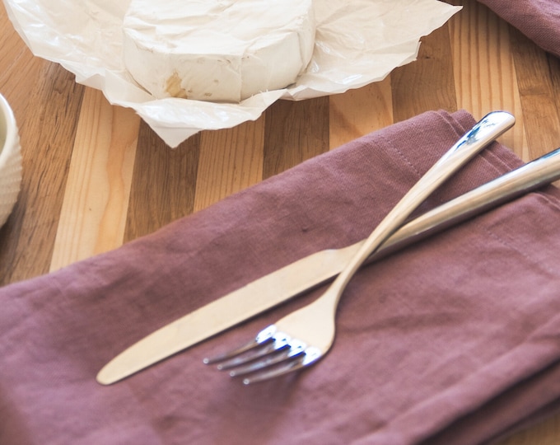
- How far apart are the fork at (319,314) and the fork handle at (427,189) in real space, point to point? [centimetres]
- 9.2cm.
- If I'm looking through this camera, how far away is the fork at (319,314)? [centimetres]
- 46.1cm.
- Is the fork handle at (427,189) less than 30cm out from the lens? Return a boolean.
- False
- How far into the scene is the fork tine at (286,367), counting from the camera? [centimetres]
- 43.9cm.
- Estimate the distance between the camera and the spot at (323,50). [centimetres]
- 64.4cm.
